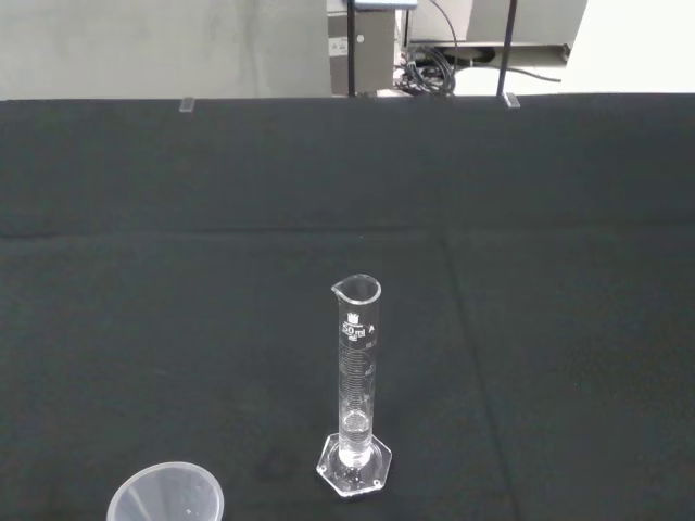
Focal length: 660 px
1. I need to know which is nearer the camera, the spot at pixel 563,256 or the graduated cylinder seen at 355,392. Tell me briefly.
The graduated cylinder seen at 355,392.
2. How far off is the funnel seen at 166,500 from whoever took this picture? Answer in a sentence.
I'd say 41.2 centimetres.
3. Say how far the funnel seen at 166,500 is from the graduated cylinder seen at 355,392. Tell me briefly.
14.1 centimetres or so.
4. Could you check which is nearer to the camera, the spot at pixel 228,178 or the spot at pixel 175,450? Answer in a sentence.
I'd say the spot at pixel 175,450.
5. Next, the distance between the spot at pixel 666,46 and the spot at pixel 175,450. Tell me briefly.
About 133.5 centimetres apart.
